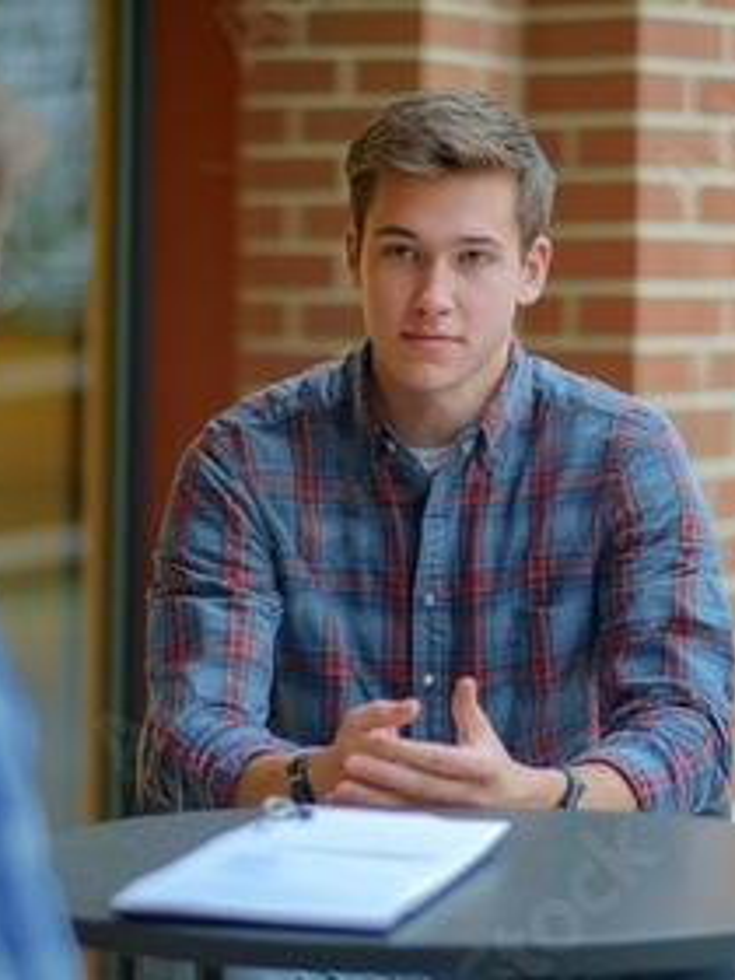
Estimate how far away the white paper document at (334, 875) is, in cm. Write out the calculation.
Endpoints: (112, 907), (509, 825)
Real size ≈ 36.2 cm
Size in pixels = √((509 − 112)² + (907 − 825)²) = 405 px
Focal length ≈ 2870 px
Depth = focal length × real size ÷ size in pixels = 2870 × 36.2 ÷ 405 = 256.5 cm
